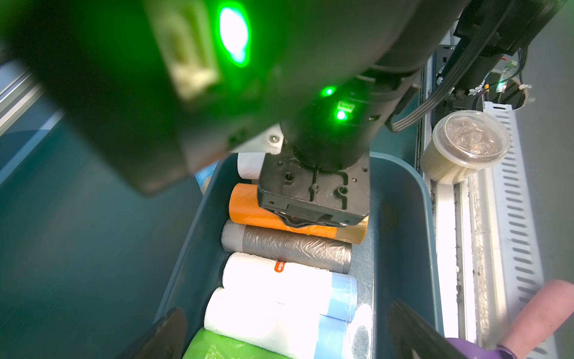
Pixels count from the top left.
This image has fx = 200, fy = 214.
### How far is the white roll at (268, 324) from where the picture was taken, in centimeters?
about 20.0 centimeters

